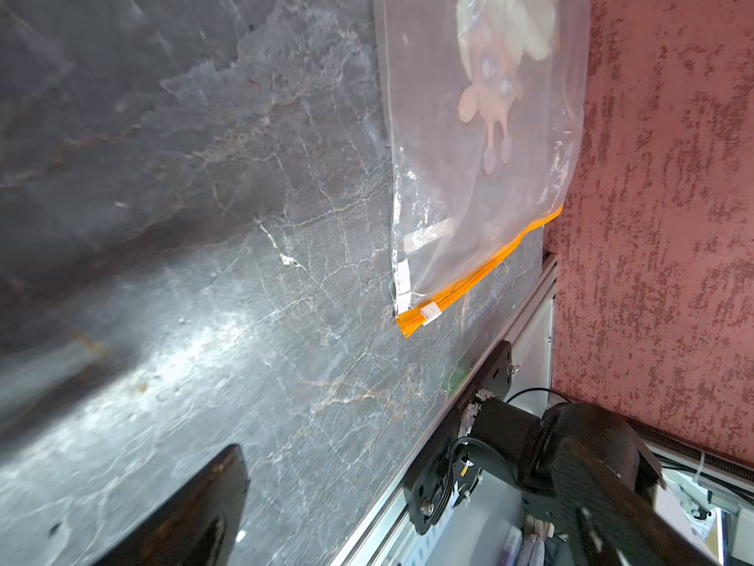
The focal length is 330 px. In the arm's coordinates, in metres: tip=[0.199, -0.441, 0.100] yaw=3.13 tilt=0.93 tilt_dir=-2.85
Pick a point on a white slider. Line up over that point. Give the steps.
White slider: pixel (429, 311)
Where the gripper would land: (250, 365)
Gap right in the image ≈ 0.121 m
Gap up in the image ≈ -0.007 m, after correcting for the viewing angle (in raw pixels, the point is above the landing spot)
Image right, in the arm's axes = (cos(yaw), sin(yaw)) = (cos(3.13), sin(3.13)) = (-1.000, 0.012)
Image up, in the arm's axes = (-sin(yaw), cos(yaw)) = (-0.012, -1.000)
Move = gap right × image right + gap up × image up = 0.121 × (-1.000, 0.012) + (-0.007) × (-0.012, -1.000) = (-0.121, 0.008) m
Goal = tip + move = (0.199, -0.441) + (-0.121, 0.008) = (0.078, -0.433) m
Distance to move = √((-0.121)² + 0.008²) = 0.121 m
Lined up before moving (within 0.02 m)? 0.121 ≥ 0.02, so no
